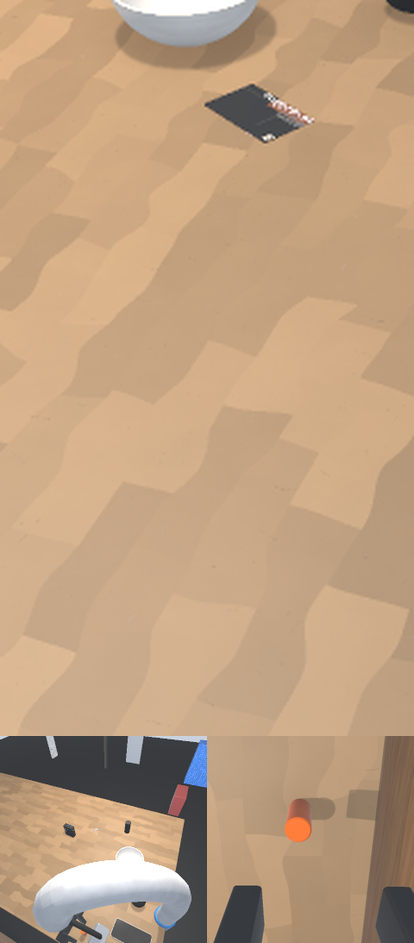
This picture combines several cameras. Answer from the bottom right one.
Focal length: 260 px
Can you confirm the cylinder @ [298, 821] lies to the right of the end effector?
no
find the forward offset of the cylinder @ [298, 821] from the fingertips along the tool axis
Around 3.8 inches forward.
